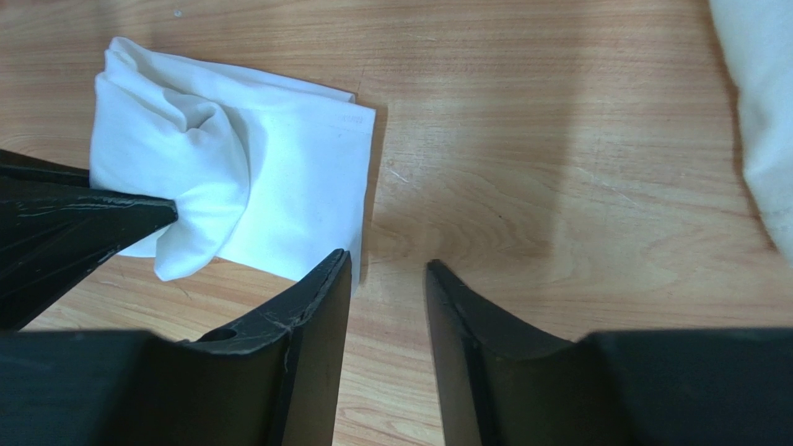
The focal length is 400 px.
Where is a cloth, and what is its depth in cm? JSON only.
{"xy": [235, 140], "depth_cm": 14.9}
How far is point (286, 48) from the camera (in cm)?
14.5
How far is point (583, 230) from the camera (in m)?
0.13
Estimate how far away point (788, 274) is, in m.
0.12
